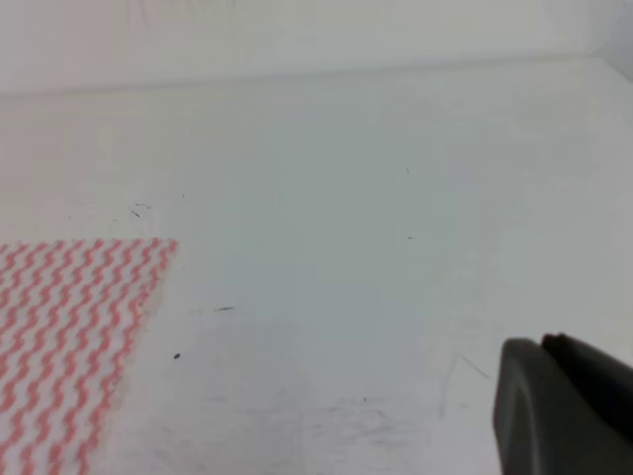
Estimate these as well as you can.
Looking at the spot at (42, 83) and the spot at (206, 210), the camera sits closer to the spot at (206, 210).
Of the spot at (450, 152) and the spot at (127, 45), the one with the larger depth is the spot at (127, 45).
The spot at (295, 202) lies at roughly 17.9 inches from the camera.
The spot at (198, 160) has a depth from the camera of 20.5 inches.
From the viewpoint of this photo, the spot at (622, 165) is 18.1 inches away.
